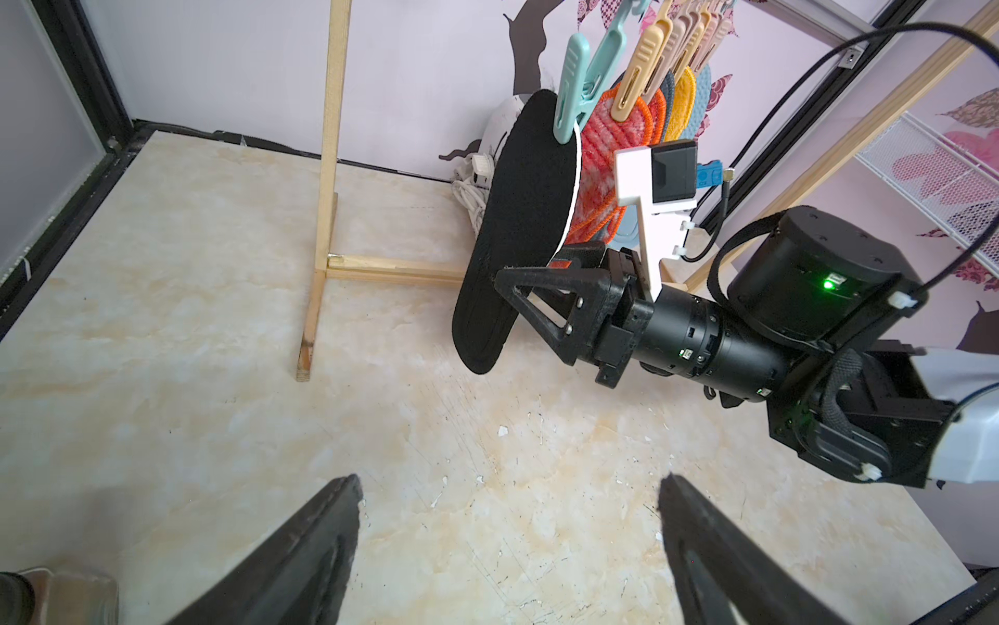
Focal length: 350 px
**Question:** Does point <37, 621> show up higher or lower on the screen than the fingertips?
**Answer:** Point <37, 621> is lower in the photo.

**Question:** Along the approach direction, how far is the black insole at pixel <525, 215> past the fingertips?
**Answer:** The black insole at pixel <525, 215>: 201 millimeters.

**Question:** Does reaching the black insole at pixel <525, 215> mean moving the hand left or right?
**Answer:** Right.

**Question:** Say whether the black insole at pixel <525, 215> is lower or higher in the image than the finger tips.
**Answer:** The black insole at pixel <525, 215> is higher in the image.

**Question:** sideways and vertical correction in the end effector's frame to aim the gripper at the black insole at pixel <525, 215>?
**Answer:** Go 17 millimeters right and 22 millimeters up.

